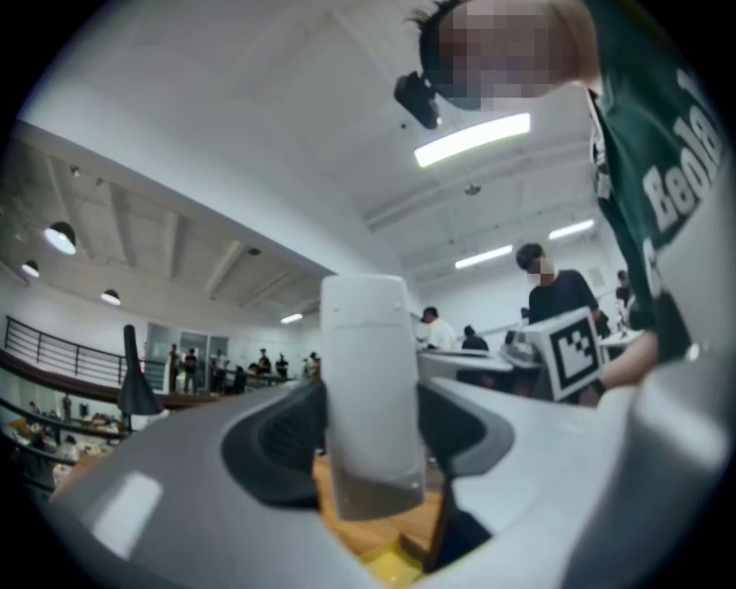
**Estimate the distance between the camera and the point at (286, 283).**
4.16 m.

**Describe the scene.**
A gripper holds a smooth, white, rounded rectangular object in a large, bright indoor space with white walls and ceiling. A person in a green shirt with white lettering leans in at the right, beside a black-and-white square marker. Other people stand farther back, and a dark railing runs along the left.

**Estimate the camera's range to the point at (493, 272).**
3.93 m.

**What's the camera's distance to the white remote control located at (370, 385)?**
0.09 m.

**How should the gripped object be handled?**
Keep a steady, gentle grip on its sides so it doesn't slip or get scratched.

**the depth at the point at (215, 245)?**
2.78 m.

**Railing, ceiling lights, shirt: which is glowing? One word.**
Lights

